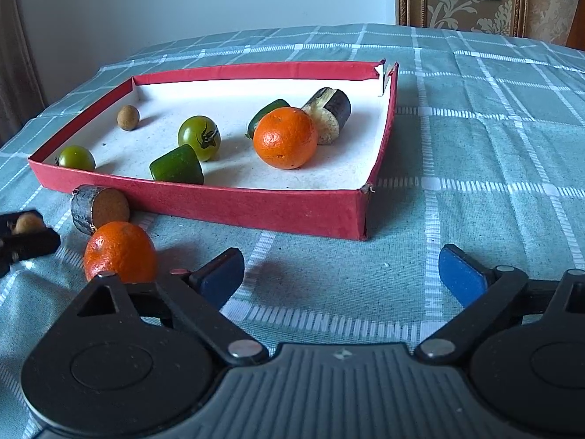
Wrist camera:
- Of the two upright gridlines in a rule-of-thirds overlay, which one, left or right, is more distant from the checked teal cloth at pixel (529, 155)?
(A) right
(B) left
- B
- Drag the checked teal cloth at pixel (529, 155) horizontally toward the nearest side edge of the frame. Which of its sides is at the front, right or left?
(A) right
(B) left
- A
